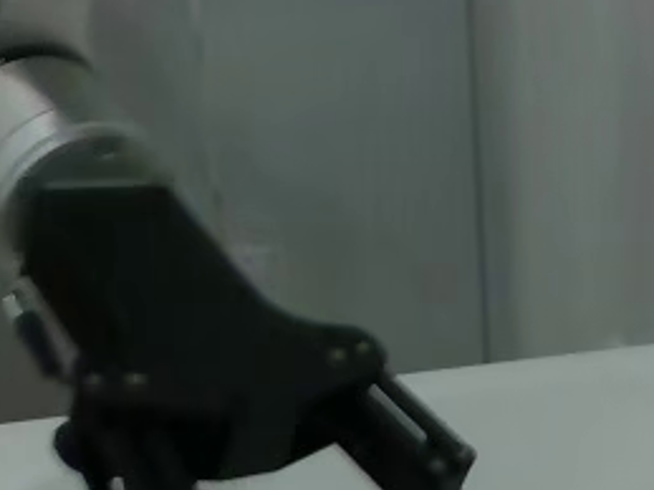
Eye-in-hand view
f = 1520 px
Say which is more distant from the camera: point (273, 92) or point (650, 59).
Point (273, 92).
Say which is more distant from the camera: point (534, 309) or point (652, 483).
Point (534, 309).
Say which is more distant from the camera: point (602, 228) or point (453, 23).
Point (453, 23).
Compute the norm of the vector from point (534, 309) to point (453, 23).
~0.36 m.
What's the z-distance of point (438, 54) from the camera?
~1.86 m.
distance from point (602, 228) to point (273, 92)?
~0.51 m.
